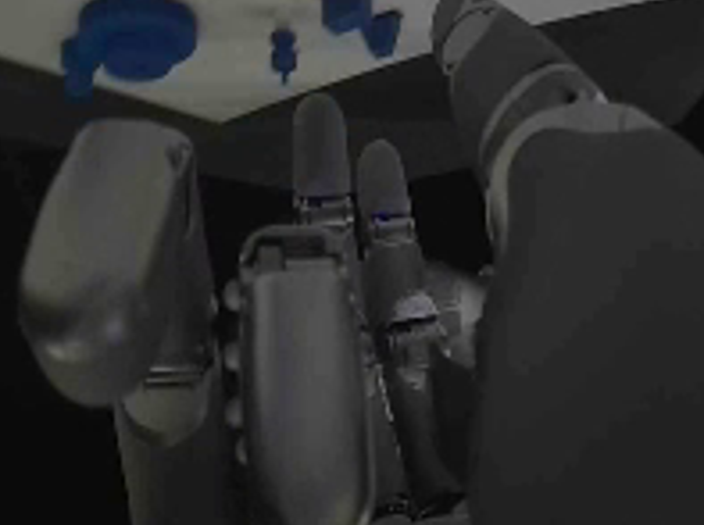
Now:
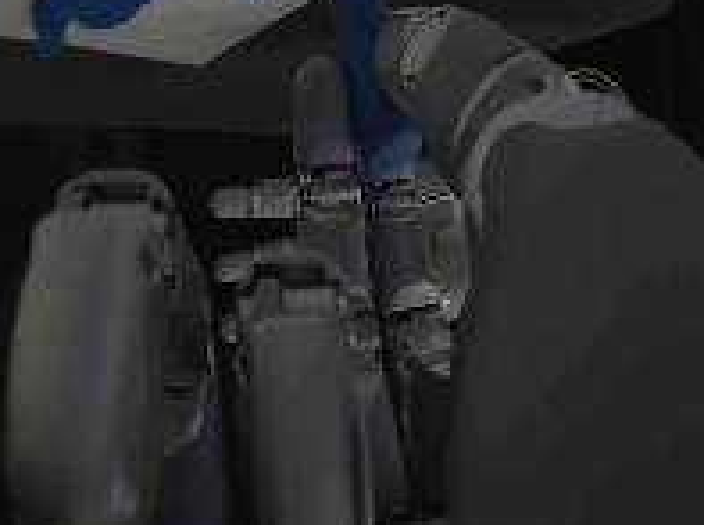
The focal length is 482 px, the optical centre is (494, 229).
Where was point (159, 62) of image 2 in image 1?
[182, 114]
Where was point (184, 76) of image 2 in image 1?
[205, 129]
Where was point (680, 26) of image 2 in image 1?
[691, 131]
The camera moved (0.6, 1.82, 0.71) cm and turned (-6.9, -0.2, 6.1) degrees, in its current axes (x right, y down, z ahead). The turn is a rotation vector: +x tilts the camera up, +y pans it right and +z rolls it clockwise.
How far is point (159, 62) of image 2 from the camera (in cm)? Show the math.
Same point in image 1: (182, 114)
Lens distortion: too large to triangulate
Depth ≈ 30.0 cm
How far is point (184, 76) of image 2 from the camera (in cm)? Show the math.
Same point in image 1: (205, 129)
Lens distortion: too large to triangulate
Depth ≈ 34.1 cm
